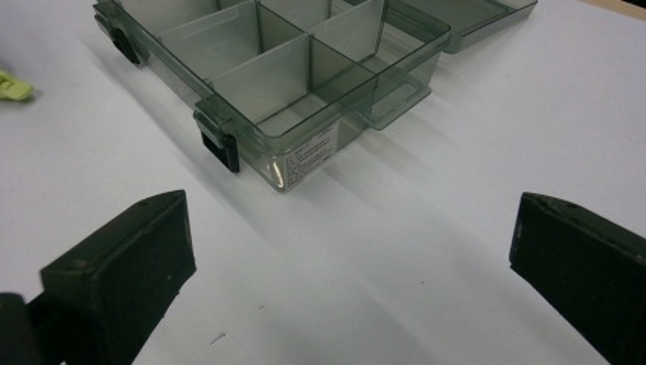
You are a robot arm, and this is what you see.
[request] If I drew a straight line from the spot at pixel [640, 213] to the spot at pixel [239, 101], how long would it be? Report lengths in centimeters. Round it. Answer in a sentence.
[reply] The segment joining the spot at pixel [640, 213] and the spot at pixel [239, 101] has a length of 21 centimeters.
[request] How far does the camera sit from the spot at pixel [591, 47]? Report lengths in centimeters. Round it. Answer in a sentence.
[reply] In this image, the depth of the spot at pixel [591, 47] is roughly 25 centimeters.
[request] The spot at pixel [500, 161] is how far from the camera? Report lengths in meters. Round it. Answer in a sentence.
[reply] The camera is separated from the spot at pixel [500, 161] by 0.18 meters.
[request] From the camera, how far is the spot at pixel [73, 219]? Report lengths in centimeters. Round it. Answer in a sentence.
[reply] Measured from the camera, the spot at pixel [73, 219] is 15 centimeters away.
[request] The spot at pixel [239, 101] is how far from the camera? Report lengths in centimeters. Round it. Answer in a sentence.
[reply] The depth of the spot at pixel [239, 101] is 17 centimeters.
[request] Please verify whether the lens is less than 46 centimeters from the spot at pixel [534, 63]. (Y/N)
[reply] Y
